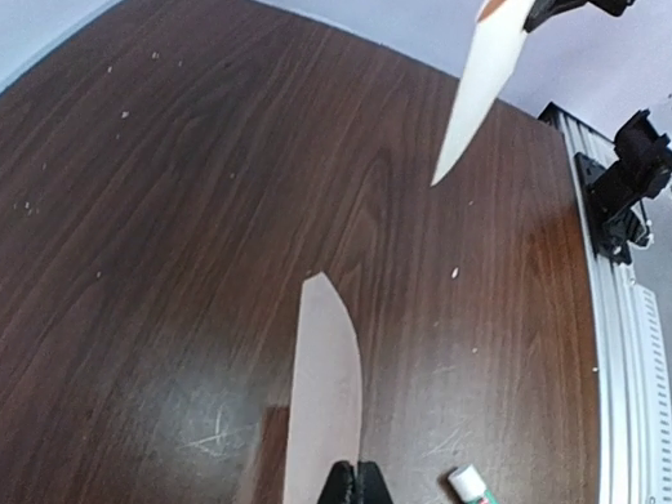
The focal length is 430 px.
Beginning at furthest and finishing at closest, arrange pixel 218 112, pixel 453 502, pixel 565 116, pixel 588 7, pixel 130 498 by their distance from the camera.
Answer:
pixel 565 116, pixel 588 7, pixel 218 112, pixel 453 502, pixel 130 498

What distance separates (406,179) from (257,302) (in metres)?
0.21

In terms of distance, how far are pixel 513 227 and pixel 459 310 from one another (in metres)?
0.14

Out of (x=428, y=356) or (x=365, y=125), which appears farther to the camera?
(x=365, y=125)

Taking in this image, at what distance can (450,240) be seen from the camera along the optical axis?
0.41m

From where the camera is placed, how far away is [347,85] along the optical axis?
0.51 m

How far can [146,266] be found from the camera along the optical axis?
31.2 cm

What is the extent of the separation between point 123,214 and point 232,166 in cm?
11.0

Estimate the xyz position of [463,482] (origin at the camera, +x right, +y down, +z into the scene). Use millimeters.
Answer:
(89, 164, 269)

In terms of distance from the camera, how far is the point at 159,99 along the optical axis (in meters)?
0.41

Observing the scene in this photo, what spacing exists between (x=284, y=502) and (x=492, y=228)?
1.101 feet

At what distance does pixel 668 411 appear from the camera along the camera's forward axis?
0.37 metres

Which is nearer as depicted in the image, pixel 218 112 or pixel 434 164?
pixel 218 112

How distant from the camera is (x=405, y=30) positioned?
62.1 cm

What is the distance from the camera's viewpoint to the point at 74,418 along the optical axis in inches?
9.32

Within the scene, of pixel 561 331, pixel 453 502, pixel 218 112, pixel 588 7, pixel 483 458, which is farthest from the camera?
pixel 588 7

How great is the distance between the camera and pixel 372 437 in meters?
0.29

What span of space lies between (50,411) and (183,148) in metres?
0.26

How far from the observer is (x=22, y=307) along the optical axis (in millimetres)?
262

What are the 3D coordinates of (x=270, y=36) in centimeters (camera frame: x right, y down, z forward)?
(-9.0, -28.8, 53.0)

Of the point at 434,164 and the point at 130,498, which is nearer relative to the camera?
the point at 130,498

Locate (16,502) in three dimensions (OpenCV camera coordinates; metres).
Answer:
(-0.205, 0.157, 0.193)

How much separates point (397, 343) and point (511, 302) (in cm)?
13.6
